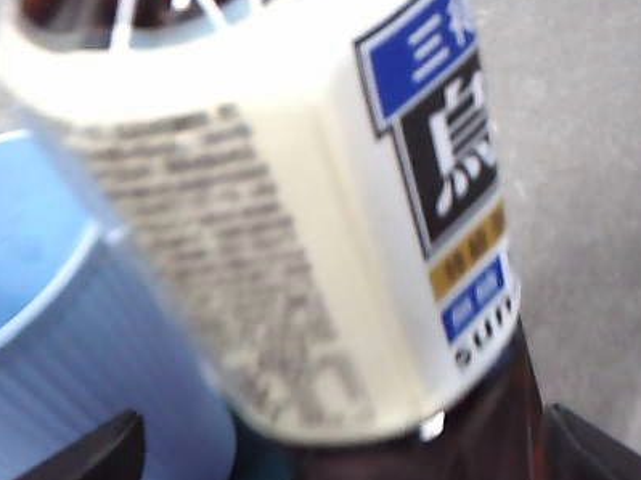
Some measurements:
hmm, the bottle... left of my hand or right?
Left
